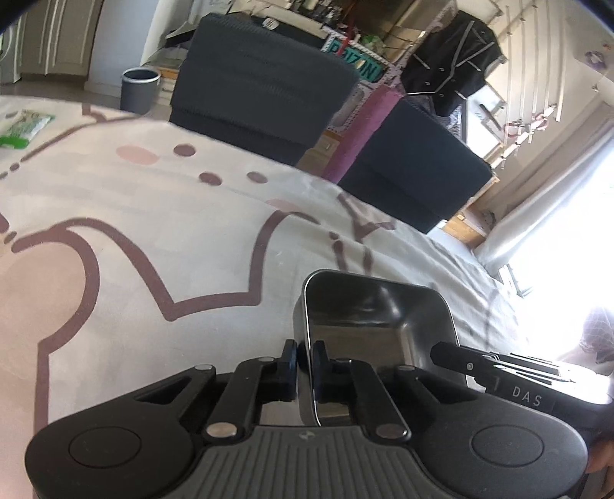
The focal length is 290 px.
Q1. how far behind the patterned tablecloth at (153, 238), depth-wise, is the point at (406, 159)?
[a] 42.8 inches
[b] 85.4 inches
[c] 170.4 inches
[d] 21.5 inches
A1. [d] 21.5 inches

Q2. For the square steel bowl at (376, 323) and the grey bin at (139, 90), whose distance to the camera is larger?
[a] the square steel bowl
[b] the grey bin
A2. [b] the grey bin

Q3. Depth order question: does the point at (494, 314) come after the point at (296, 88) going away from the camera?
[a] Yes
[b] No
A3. [b] No

